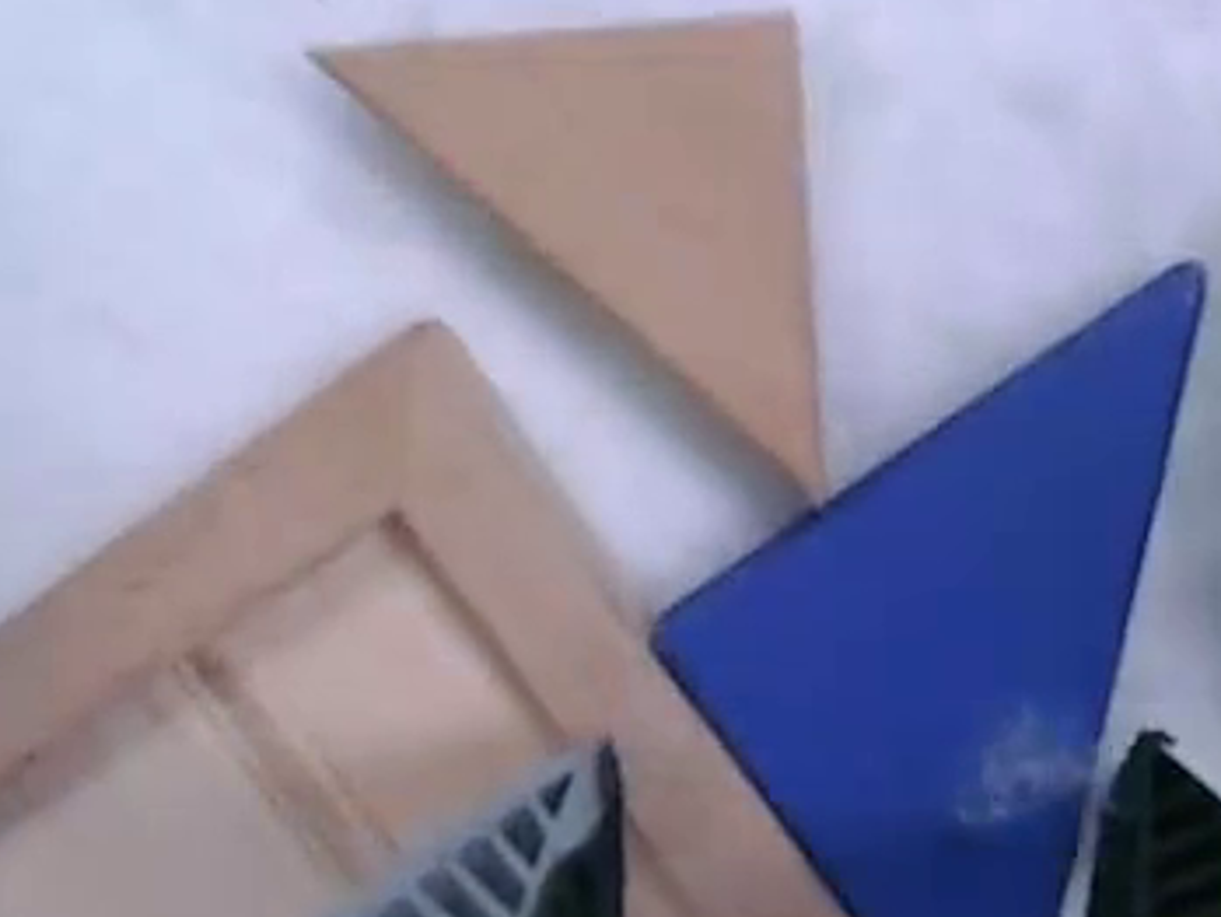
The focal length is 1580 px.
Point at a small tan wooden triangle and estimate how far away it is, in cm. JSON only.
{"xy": [638, 152], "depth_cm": 13.2}
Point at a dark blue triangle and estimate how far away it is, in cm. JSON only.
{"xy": [904, 663], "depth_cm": 13.5}
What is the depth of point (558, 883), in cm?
11.2
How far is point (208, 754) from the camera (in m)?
0.148
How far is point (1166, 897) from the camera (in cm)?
10.9
